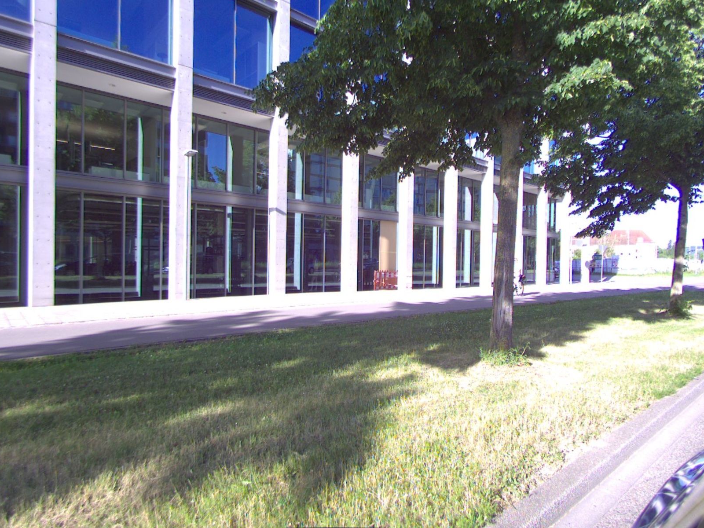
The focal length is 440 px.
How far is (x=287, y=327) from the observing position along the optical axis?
942cm

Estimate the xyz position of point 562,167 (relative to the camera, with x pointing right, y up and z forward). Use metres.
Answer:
(6.61, 2.93, 13.99)

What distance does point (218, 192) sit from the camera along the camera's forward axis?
16.5m

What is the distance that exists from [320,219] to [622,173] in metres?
54.1

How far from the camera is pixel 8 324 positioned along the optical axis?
864 centimetres

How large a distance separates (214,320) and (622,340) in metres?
8.30

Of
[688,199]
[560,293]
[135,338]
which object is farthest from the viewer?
[560,293]

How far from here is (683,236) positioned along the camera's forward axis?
13285 millimetres

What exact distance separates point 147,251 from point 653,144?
17.1 meters

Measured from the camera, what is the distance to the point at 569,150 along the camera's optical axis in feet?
45.7

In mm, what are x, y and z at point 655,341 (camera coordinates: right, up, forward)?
(5364, -1319, 7961)

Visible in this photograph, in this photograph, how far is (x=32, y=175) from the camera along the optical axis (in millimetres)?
11076

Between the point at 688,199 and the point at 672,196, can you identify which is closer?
the point at 688,199

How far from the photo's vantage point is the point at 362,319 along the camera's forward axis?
11.0 meters

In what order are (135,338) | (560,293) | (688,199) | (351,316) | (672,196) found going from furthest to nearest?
(560,293) → (672,196) → (688,199) → (351,316) → (135,338)

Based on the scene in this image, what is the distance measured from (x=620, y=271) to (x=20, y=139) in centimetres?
5655

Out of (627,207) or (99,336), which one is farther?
(627,207)

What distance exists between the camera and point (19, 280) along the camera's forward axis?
541 inches

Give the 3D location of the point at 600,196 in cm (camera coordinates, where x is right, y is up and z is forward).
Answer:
(752, 199, 1352)

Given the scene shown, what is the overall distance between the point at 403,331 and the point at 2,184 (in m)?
12.1

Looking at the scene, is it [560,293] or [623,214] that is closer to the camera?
[623,214]

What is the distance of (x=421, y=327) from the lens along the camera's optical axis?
9.55 m

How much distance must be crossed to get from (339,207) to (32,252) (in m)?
12.5
